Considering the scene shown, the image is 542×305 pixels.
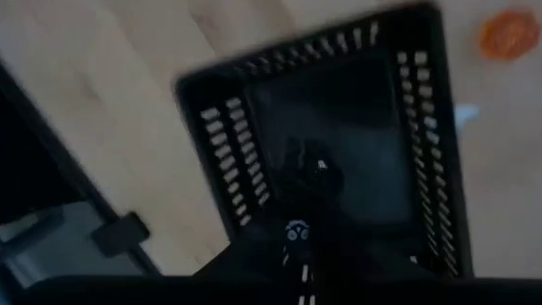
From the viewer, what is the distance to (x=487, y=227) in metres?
0.186

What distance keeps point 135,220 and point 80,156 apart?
6.7 centimetres

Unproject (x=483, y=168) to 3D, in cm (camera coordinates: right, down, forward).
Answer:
(11.8, 0.9, 17.5)

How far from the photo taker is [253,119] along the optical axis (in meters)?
0.197

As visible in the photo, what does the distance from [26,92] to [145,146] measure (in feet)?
0.353

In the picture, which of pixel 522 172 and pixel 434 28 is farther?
pixel 522 172

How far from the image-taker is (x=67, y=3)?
0.664 ft

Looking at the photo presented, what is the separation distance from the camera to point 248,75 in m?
0.167

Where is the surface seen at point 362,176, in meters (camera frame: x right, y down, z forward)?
(0.056, 0.015, 0.192)

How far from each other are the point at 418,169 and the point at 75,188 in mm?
259

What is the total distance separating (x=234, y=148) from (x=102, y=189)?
14.1 cm

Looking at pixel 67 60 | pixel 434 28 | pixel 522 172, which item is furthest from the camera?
pixel 67 60

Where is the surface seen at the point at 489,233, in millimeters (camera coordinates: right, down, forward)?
(131, 48, 187)

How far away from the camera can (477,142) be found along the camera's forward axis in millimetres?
172

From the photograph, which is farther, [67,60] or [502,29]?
[67,60]

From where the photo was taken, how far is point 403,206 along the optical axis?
19.2 centimetres

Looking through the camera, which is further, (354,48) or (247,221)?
(247,221)

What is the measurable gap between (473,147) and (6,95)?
1.082ft

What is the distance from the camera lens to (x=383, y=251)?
6.6 centimetres

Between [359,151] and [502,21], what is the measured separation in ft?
0.302

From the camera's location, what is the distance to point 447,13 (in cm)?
15.5

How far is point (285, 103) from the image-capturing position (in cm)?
18.8

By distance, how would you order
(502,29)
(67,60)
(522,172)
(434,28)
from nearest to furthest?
1. (434,28)
2. (502,29)
3. (522,172)
4. (67,60)
